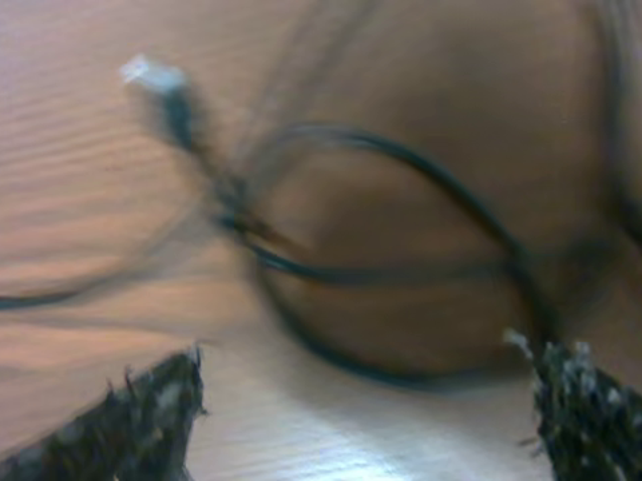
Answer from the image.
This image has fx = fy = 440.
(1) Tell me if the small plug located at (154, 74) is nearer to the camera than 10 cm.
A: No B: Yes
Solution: A
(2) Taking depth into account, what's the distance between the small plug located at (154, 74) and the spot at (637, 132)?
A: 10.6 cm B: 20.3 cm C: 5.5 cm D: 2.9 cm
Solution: B
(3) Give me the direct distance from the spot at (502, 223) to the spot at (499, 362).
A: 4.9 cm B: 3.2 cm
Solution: A
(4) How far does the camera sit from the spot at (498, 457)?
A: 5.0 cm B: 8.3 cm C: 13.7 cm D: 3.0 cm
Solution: C
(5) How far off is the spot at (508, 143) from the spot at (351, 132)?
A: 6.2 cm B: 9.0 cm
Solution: A
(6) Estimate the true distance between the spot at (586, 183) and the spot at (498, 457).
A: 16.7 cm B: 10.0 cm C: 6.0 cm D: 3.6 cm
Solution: B
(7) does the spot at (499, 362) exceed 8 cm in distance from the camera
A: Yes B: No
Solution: A
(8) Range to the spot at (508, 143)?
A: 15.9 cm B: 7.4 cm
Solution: A
